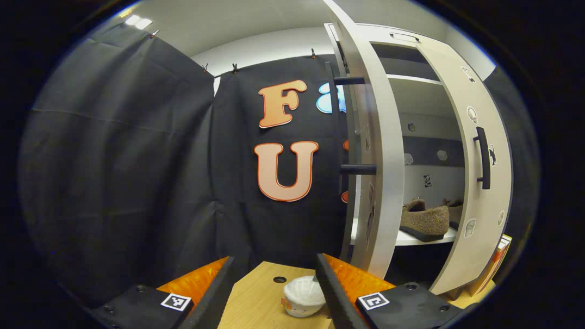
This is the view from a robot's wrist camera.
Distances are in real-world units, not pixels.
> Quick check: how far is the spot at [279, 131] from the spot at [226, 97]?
Somewhere around 52.7 cm.
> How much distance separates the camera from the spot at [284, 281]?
That's 59.2 cm.
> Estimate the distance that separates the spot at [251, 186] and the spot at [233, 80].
Just about 94.0 cm.
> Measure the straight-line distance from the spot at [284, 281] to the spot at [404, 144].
Somewhere around 81.4 cm.
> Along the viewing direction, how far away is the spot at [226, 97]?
Estimated at 110.0 cm.
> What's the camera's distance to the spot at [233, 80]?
Around 115.8 cm.
